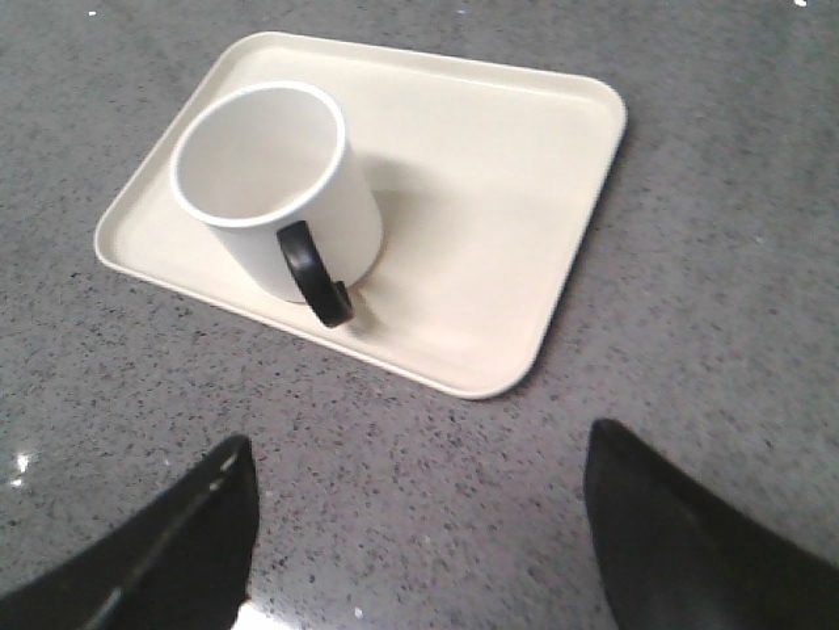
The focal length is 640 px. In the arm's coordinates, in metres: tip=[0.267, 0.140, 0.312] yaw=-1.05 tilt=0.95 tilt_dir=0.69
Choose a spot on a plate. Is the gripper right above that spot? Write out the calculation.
Plate: at (498, 197)
Spot straight below the gripper: (539, 618)
Error right in the picture: about 0.003 m
Error up in the picture: about 0.226 m
Picture right, in the arm's axes = (cos(yaw), sin(yaw)) = (cos(-1.05), sin(-1.05)) = (0.498, -0.867)
Picture up, in the arm's axes = (-sin(yaw), cos(yaw)) = (0.867, 0.498)
Move = error right * picture right + error up * picture up = 0.003 * (0.498, -0.867) + 0.226 * (0.867, 0.498) = (0.197, 0.110) m
Target = tip + move = (0.267, 0.140) + (0.197, 0.110) = (0.464, 0.250) m
Distance to move = sqrt(0.197^2 + 0.110^2) = 0.226 m
Lined up (within 0.02 m)? 0.226 >= 0.02, so no
